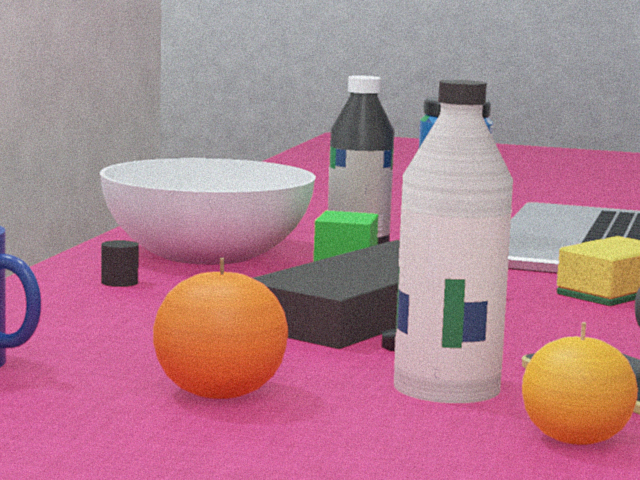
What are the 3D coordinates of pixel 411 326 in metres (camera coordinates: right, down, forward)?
(0.058, 0.055, 0.932)

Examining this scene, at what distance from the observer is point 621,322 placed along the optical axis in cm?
114.9

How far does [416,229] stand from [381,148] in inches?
17.71

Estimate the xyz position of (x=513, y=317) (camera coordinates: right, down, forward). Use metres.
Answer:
(0.152, 0.061, 1.153)

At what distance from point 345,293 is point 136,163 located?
40.0cm

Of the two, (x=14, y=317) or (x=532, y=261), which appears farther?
(x=532, y=261)

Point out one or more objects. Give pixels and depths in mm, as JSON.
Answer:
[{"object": "bottle", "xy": [362, 156], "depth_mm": 1358}]

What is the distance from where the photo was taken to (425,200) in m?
0.91

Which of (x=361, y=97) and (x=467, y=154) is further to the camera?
(x=361, y=97)

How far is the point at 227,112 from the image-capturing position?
450.1cm

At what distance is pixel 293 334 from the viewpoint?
106.4 cm

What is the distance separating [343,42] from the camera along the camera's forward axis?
4228 mm

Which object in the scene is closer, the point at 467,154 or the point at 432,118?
the point at 467,154

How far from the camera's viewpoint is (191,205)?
1240 millimetres

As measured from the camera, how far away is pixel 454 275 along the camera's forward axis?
912 millimetres

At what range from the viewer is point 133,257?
47.64 inches

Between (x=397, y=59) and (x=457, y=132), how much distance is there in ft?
10.68

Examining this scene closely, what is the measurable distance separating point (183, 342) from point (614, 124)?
3.05m
